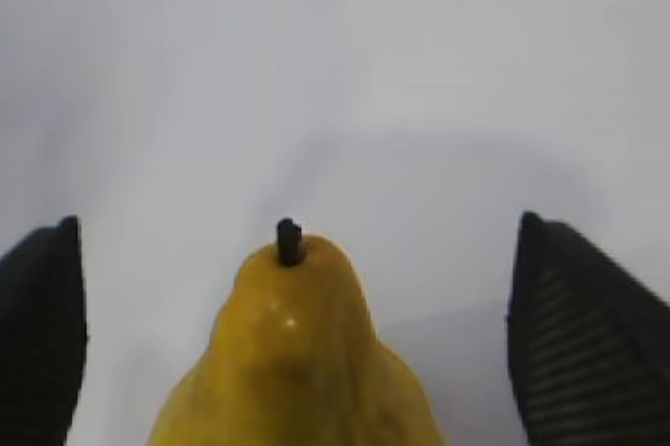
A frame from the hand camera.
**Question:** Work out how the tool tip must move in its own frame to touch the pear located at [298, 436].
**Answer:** 1 mm to the right, 40 mm down and 12 mm forward

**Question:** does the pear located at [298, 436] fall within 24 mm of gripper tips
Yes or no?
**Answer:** no

